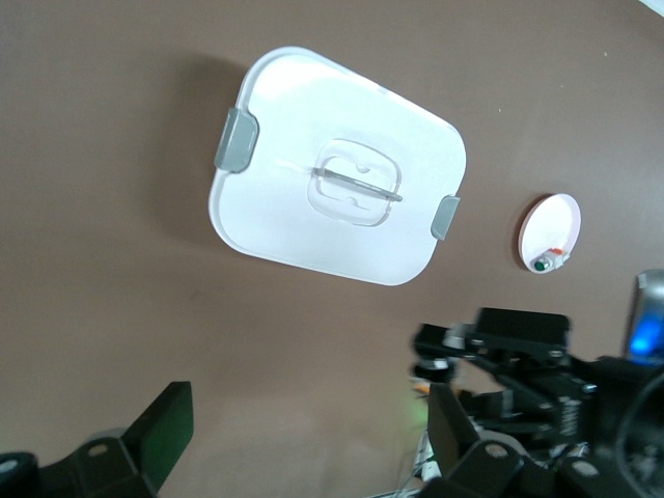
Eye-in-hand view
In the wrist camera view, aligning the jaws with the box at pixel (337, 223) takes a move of 0.013 meters right and 0.069 meters up.
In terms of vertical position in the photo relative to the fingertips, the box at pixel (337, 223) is further up.
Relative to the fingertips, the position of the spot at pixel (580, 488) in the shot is lower.
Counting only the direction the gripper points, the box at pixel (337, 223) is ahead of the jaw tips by 0.353 meters.
